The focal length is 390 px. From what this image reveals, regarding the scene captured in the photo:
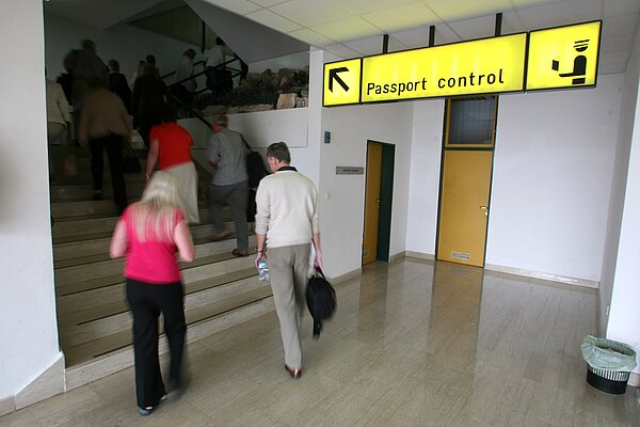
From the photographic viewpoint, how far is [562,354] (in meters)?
3.41

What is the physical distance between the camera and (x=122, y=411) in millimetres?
2420

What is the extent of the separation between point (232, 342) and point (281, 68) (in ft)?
12.7

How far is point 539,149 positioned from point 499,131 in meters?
0.65

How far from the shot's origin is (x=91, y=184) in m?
4.52

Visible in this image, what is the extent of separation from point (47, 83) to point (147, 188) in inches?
89.9

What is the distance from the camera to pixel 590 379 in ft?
9.52

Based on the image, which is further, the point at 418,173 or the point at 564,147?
the point at 418,173

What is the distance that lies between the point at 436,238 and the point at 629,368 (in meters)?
4.26

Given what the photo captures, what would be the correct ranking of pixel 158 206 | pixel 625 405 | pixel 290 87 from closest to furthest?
pixel 158 206 < pixel 625 405 < pixel 290 87

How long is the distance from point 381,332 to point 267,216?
180 centimetres

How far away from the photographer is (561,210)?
5738 mm

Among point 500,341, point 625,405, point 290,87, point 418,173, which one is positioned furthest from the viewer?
point 418,173

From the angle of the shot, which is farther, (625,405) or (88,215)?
(88,215)

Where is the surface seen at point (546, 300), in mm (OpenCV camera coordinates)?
(2879, 1104, 4910)

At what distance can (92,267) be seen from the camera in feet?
11.1

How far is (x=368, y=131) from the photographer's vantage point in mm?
5652

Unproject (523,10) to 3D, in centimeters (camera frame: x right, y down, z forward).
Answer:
(165, -165, 314)

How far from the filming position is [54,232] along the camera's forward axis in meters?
3.62

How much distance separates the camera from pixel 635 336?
2912 millimetres

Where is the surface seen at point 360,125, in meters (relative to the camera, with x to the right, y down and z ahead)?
(0.56, -1.23, 5.42)

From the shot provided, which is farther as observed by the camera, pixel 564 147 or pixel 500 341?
pixel 564 147

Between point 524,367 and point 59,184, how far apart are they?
5.00 meters
